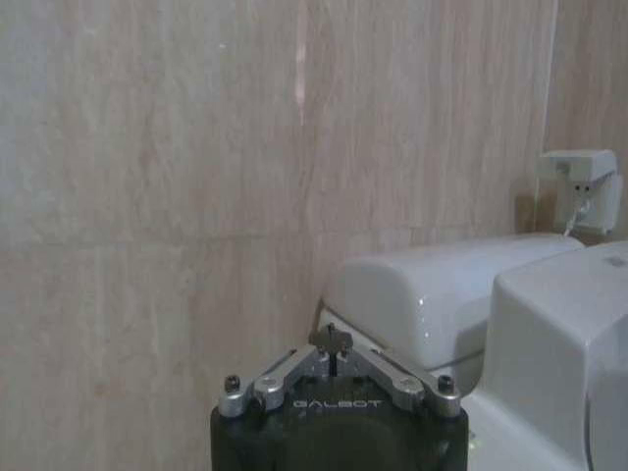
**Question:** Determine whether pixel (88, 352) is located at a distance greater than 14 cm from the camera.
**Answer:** Yes.

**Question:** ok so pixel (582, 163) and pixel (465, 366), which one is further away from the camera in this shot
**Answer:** pixel (582, 163)

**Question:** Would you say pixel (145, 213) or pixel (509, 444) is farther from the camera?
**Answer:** pixel (145, 213)

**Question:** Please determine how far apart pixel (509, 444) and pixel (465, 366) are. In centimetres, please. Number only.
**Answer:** 8.4

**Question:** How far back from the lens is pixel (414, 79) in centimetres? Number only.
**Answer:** 49.1

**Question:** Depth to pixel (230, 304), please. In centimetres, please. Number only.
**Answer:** 34.5

